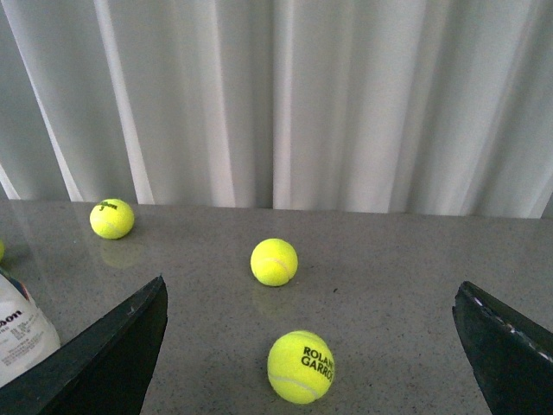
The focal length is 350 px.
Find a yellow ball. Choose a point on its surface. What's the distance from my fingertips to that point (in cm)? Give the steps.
Where the fingertips would meet: pixel (303, 288), depth ≈ 10.0 cm
Yellow ball: pixel (300, 362), depth ≈ 31.5 cm
Forward = object depth - fingertip depth = 31.5 - 10.0 = 21.5 cm
Right of the fingertips ≈ 1.4 cm
Down from the fingertips ≈ 11.6 cm
Total distance = sqrt(forward^2 + right^2 + down^2) = sqrt(21.5^2 + 1.4^2 + 11.6^2) = 24.5 cm
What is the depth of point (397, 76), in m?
0.546
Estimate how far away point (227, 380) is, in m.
0.366
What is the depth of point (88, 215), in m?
0.671
